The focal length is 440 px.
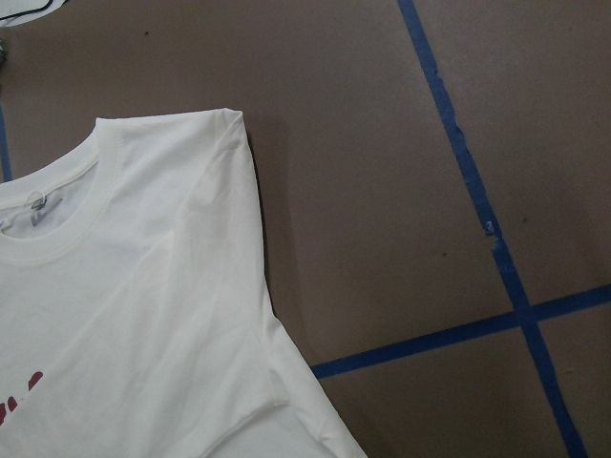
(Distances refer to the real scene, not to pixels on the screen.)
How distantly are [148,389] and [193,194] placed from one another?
0.526 feet

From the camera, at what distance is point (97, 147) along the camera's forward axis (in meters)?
0.40

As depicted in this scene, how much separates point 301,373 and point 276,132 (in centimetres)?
18.3

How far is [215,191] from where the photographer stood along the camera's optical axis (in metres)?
0.36

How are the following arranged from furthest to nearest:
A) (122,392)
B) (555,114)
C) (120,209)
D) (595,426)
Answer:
1. (120,209)
2. (122,392)
3. (555,114)
4. (595,426)

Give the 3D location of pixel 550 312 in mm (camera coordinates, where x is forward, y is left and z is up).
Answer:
(273, -151, -53)

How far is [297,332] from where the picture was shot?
0.32m

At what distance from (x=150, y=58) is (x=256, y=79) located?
111 millimetres

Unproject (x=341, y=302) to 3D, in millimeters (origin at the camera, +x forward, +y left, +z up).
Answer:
(315, -25, -54)

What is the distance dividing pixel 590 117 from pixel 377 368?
0.21m

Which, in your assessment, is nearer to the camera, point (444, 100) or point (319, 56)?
point (444, 100)

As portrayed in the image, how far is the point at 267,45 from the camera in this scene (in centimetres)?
36.0

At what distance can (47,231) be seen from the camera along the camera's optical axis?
0.41m

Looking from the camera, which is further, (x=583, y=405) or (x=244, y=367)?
(x=244, y=367)

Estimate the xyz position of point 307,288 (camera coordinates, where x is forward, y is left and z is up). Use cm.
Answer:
(32.4, -0.1, -4.5)

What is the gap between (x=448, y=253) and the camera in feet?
0.97

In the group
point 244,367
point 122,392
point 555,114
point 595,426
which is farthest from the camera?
point 122,392

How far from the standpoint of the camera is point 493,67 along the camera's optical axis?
11.87 inches

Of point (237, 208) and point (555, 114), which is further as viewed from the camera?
point (237, 208)

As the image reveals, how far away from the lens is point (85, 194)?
0.40m

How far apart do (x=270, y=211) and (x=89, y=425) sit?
234 millimetres

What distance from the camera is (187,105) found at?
0.38 meters

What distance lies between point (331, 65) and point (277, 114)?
2.22 inches
